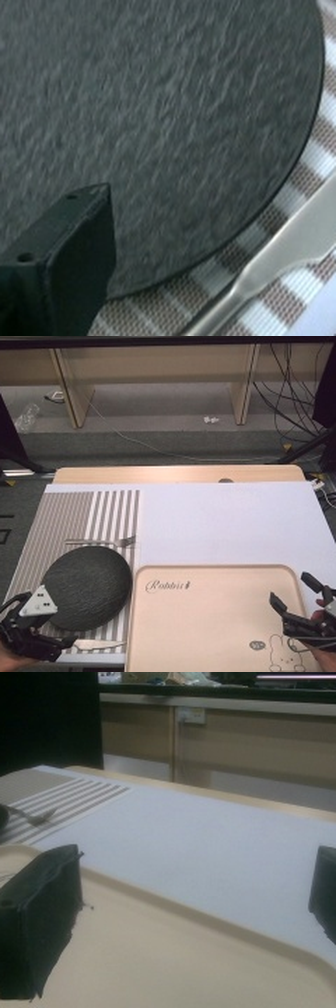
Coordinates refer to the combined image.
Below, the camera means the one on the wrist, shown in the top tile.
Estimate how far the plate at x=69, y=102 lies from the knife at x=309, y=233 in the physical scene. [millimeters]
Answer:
Approx. 117 mm.
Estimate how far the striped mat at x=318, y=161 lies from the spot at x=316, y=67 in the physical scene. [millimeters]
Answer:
Approx. 40 mm.
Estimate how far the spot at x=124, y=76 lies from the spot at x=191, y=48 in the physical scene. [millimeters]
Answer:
Approx. 32 mm.
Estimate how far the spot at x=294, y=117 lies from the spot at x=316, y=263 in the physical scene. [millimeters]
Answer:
Approx. 60 mm.
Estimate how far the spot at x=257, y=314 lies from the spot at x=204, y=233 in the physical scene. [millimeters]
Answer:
Approx. 42 mm.
